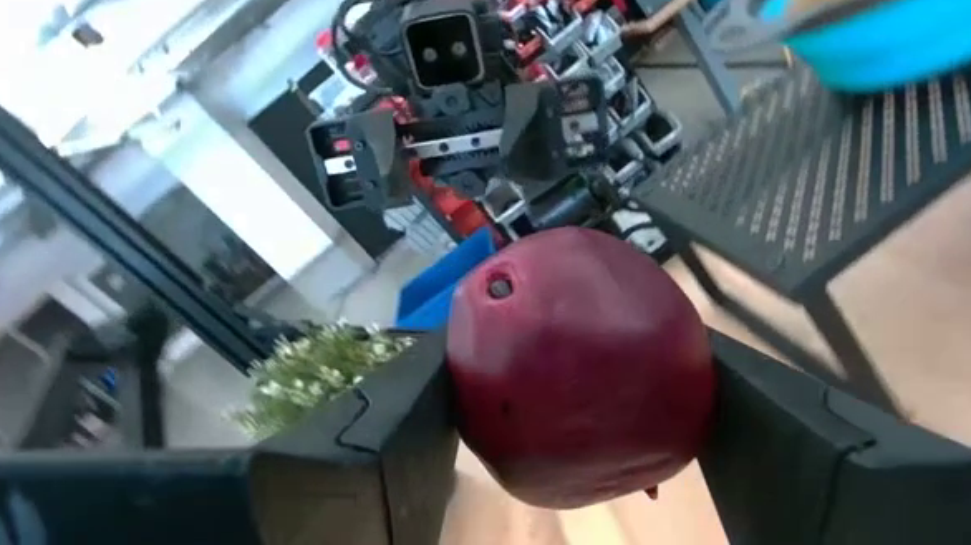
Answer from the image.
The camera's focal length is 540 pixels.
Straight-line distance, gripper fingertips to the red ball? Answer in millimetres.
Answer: approximately 31 mm
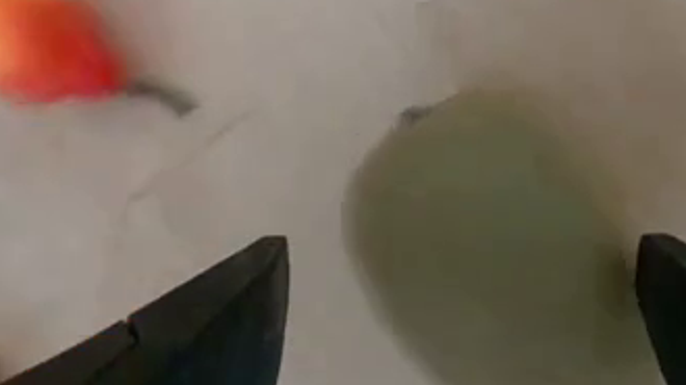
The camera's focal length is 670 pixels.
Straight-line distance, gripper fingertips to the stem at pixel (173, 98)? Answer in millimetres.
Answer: approximately 93 mm
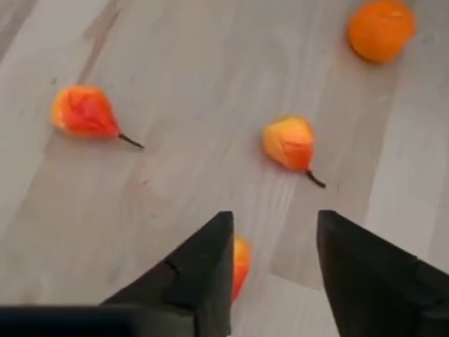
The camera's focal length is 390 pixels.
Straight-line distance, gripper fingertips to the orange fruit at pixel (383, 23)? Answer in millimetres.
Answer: approximately 192 mm
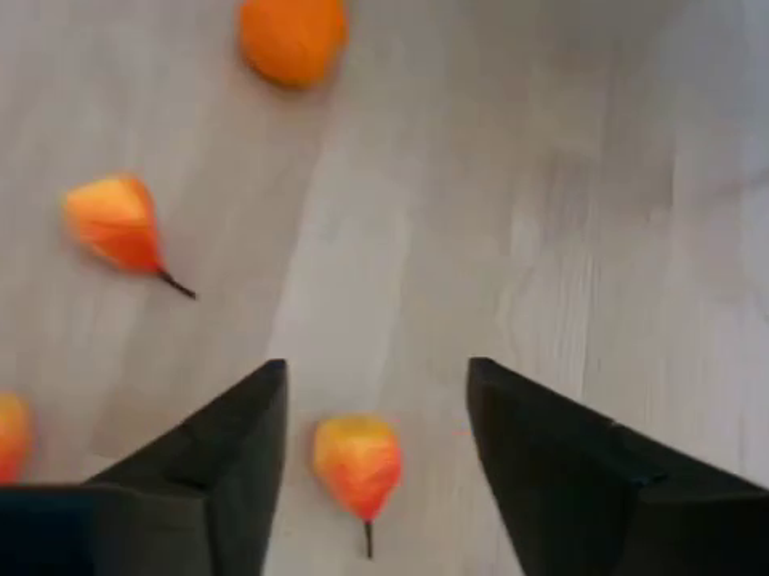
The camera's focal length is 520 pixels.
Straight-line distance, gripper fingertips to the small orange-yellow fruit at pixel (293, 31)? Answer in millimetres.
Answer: approximately 148 mm
